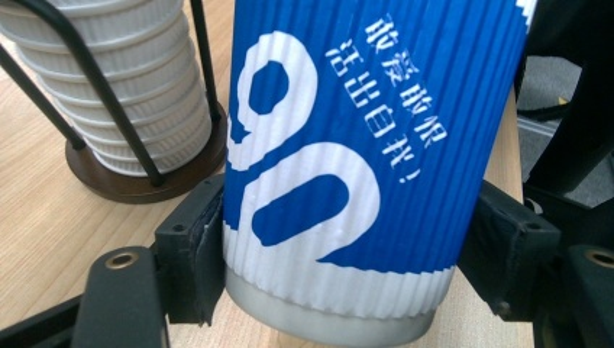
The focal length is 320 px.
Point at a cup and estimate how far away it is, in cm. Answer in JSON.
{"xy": [371, 80], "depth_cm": 5.2}
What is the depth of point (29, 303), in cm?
16.4
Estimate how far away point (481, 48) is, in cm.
5.1
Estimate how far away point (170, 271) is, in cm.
6.7
